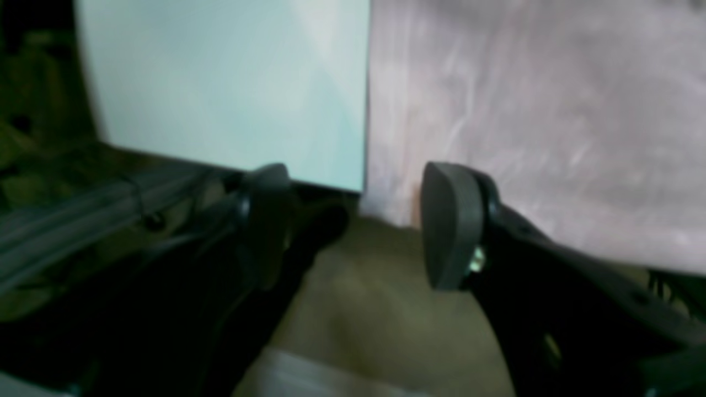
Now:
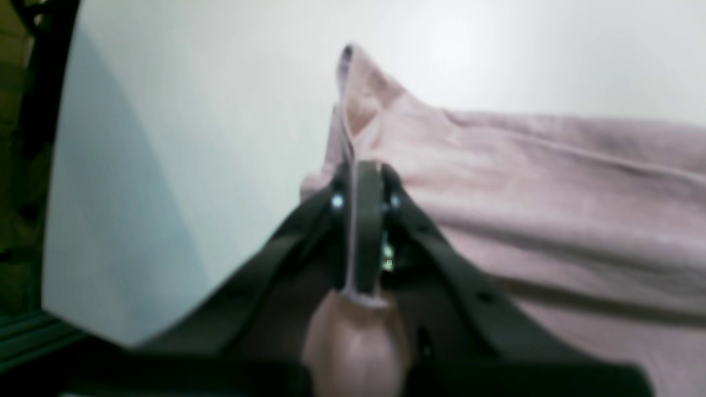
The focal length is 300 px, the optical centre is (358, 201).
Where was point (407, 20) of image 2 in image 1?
out of view
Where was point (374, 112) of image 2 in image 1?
out of view
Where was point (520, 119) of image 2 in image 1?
out of view
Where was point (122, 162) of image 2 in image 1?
out of view
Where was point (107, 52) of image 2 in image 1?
out of view
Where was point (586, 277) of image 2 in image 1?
out of view
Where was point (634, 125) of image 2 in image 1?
out of view
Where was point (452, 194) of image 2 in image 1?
out of view
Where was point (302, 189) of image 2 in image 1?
out of view
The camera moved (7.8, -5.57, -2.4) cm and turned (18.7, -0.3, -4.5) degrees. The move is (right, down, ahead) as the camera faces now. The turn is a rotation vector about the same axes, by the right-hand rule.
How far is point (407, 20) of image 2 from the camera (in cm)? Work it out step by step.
Same point in image 1: out of view, so can't triangulate
Depth by eye ≈ 14.9 cm
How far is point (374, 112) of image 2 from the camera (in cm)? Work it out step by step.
Same point in image 1: out of view, so can't triangulate
Depth by eye ≈ 13.7 cm
